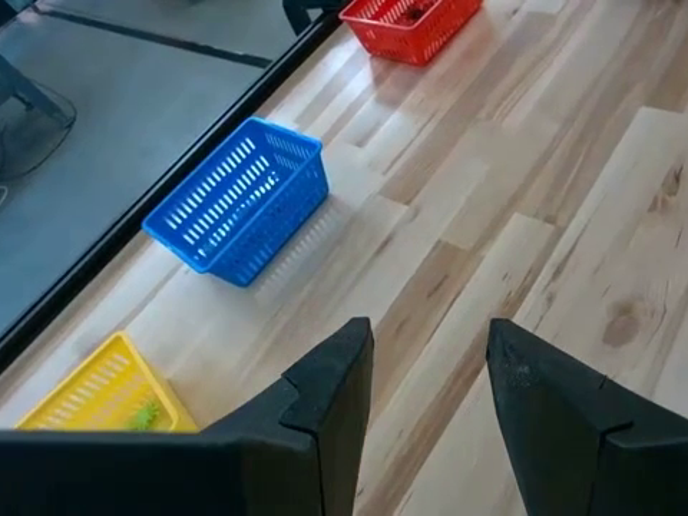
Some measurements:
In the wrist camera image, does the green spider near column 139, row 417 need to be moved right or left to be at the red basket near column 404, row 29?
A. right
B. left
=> A
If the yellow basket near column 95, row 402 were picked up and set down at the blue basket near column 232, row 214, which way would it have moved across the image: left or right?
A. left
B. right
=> B
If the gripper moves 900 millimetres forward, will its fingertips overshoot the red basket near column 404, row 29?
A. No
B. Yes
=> B
